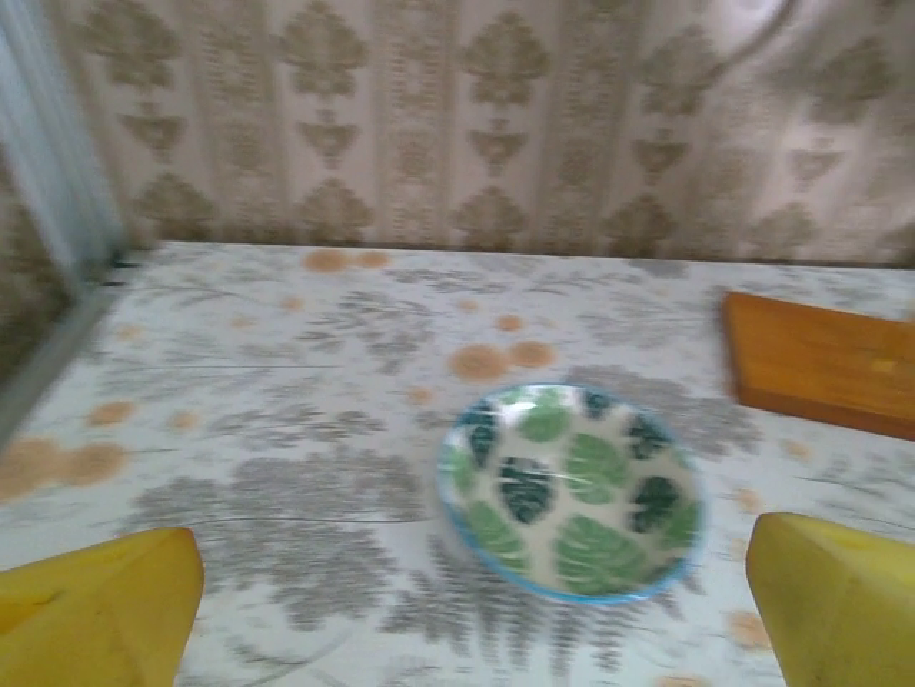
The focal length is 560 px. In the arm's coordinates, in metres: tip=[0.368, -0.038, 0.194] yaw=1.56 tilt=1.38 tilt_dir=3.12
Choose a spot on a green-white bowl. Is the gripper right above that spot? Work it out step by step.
Green-white bowl: pixel (574, 487)
Where the gripper would land: below the picture
Offset right in the picture ≈ 0.068 m
Offset up in the picture ≈ 0.144 m
Picture right, in the arm's axes = (cos(yaw), sin(yaw)) = (cos(1.56), sin(1.56)) = (0.011, 1.000)
Picture up, in the arm's axes = (-sin(yaw), cos(yaw)) = (-1.000, 0.011)
Move = offset right × picture right + offset up × picture up = 0.068 × (0.011, 1.000) + 0.144 × (-1.000, 0.011) = (-0.143, 0.070) m
Goal = tip + move = (0.368, -0.038) + (-0.143, 0.070) = (0.225, 0.032) m
Length of the move = √((-0.143)² + 0.070²) = 0.159 m
Lined up (within 0.02 m)? 0.159 ≥ 0.02, so no
